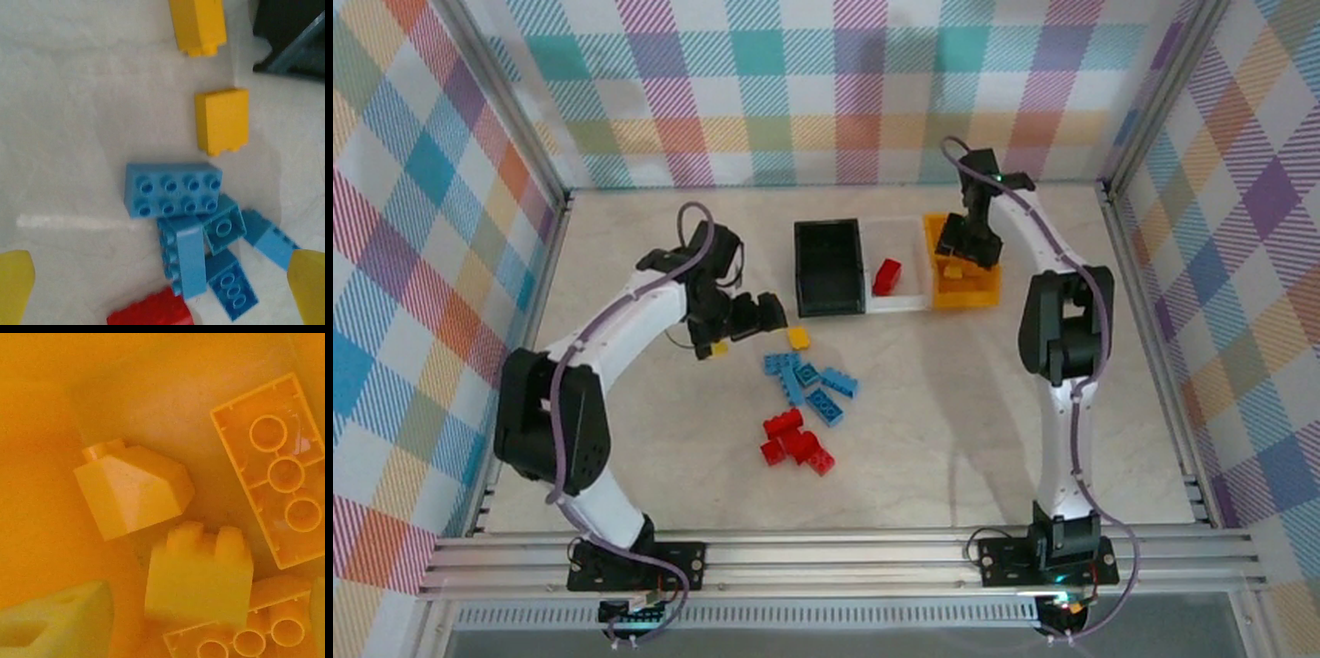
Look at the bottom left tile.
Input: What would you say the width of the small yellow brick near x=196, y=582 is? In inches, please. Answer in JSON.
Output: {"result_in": 1.4}
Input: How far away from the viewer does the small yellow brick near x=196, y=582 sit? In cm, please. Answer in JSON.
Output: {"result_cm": 11.6}
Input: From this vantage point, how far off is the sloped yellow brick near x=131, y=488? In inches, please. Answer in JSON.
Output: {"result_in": 4.4}
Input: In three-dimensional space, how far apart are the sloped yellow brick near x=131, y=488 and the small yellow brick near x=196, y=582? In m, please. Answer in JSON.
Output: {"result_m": 0.039}
